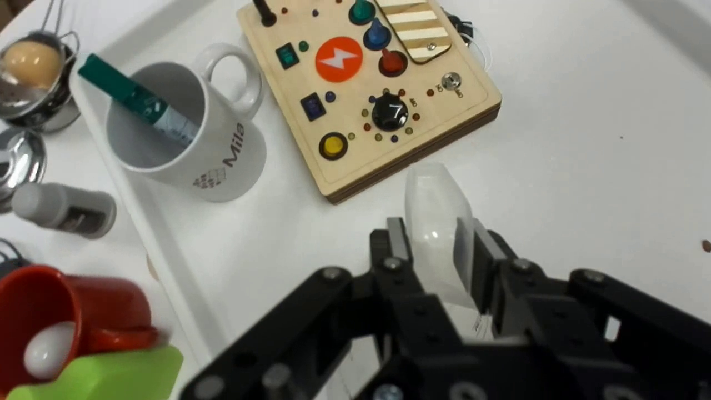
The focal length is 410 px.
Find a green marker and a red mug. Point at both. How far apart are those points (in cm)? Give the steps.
Green marker: pixel (151, 109), depth: about 28.4 cm
Red mug: pixel (48, 298), depth: about 31.4 cm
Offset in the image plane: about 16.8 cm
Depth offset = 31.4 - 28.4 = 3.0 cm
Total distance = sqrt(offset in the image plane^2 + depth offset^2) = sqrt(16.8^2 + 3.0^2) = 17.1 cm
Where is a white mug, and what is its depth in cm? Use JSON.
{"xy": [213, 168], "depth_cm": 29.4}
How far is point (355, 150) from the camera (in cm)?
31.2
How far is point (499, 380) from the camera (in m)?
0.085
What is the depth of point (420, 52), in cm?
31.6
